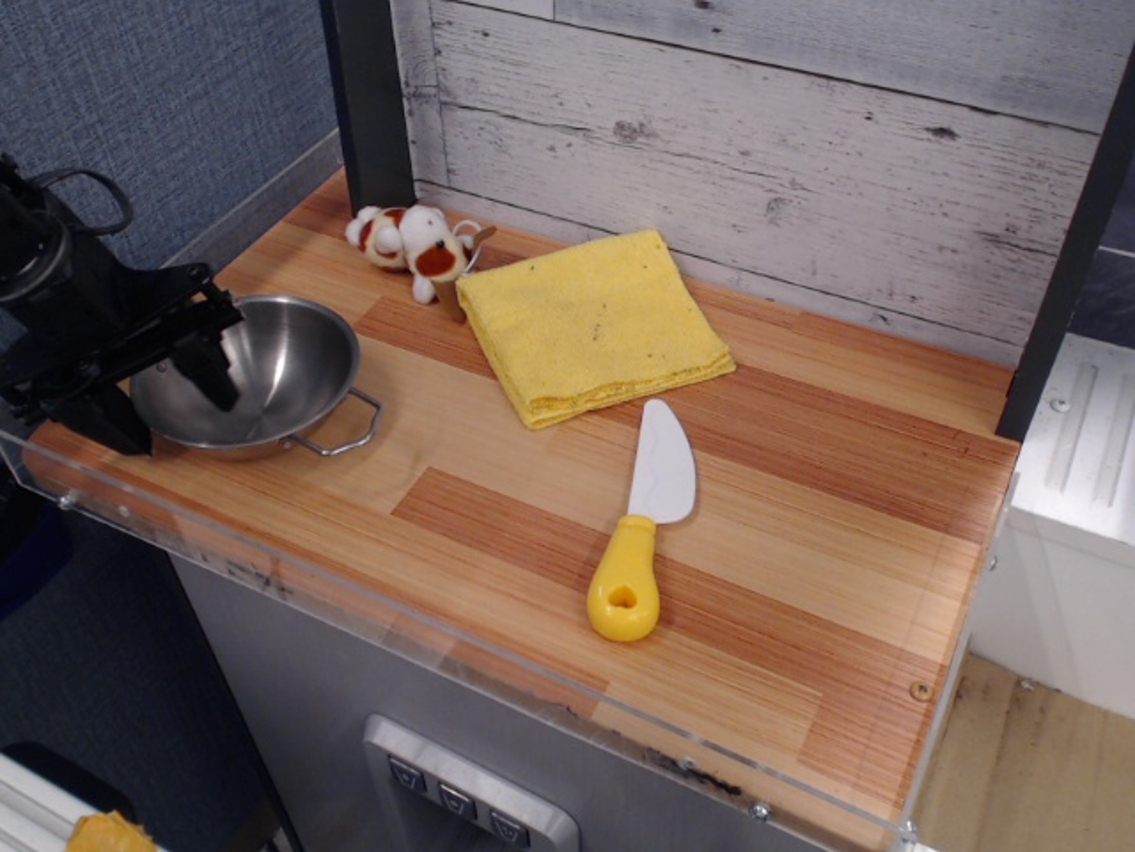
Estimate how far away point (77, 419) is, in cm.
43.8
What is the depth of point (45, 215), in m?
0.392
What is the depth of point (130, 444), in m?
0.463
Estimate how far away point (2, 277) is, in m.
0.373
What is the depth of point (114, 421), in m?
0.454
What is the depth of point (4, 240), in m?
0.367
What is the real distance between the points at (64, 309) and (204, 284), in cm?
5.1
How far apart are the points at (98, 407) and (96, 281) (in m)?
0.062
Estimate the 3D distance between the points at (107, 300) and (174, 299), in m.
0.024
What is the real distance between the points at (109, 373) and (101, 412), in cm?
1.8
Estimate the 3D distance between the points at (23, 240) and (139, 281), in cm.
6.0
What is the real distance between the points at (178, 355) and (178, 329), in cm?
1.1
